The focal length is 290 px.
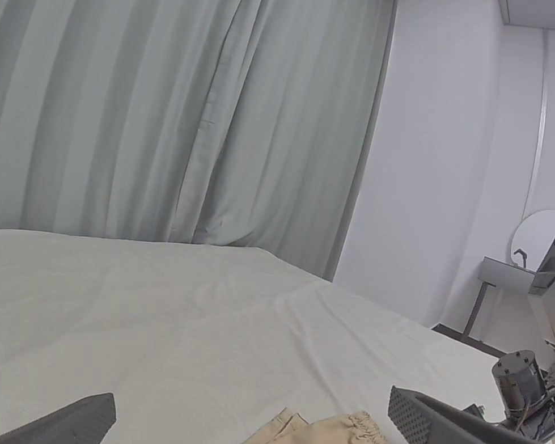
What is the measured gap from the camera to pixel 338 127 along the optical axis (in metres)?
1.904

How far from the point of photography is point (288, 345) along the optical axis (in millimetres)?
616

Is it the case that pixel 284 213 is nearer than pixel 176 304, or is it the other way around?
pixel 176 304

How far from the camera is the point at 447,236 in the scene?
1911 mm

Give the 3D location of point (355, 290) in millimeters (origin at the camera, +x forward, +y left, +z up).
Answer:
(2173, -595, -510)

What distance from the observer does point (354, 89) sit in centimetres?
192.6

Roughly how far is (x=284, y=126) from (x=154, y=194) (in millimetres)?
784

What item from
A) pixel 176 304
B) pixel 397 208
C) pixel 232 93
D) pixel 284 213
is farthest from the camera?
pixel 397 208

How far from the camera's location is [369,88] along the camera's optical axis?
2047 mm

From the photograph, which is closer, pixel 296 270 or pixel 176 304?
pixel 176 304

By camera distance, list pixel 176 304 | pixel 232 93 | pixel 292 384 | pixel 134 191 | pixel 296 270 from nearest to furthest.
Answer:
pixel 292 384, pixel 176 304, pixel 134 191, pixel 232 93, pixel 296 270

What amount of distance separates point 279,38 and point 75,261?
137.4 centimetres

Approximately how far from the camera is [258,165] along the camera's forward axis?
151.4cm

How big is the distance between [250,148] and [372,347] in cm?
107.9

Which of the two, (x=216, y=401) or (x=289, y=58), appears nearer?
(x=216, y=401)

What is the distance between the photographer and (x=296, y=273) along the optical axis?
53.63 inches

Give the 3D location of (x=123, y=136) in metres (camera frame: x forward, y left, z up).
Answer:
(1.004, 0.571, 0.334)

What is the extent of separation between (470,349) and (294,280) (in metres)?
0.732

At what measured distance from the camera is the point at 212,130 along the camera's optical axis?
4.140ft

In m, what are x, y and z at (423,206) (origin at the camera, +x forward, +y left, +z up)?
(1.999, -1.037, 0.121)

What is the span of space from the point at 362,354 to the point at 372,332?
201mm

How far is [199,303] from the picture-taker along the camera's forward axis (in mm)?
705

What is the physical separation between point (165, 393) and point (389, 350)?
0.604m
